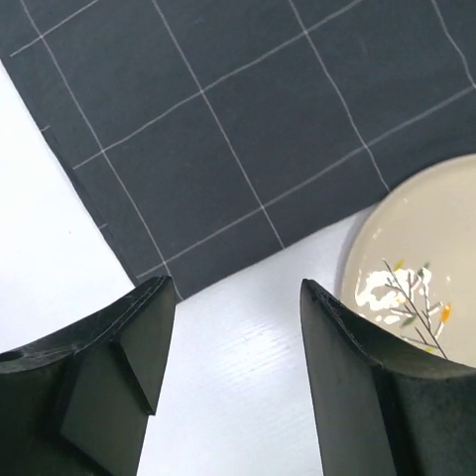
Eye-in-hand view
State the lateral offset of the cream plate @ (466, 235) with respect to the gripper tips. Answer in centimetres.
16 centimetres right
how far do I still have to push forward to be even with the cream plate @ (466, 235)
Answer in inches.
~4 inches
